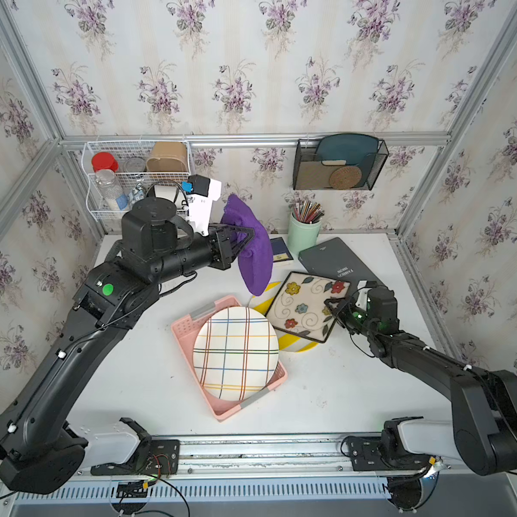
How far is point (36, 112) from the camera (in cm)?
86.8
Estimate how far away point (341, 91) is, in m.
0.89
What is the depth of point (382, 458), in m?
0.73
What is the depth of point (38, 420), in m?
0.37
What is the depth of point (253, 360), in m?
0.84
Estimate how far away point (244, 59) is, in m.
0.83
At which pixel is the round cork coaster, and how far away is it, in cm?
(343, 177), 99.6 cm
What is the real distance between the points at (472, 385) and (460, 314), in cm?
62.0
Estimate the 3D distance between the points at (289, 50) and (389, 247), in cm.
75.7
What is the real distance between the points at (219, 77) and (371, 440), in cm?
101.3
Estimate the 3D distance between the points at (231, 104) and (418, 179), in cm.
69.0
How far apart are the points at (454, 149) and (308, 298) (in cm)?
65.0
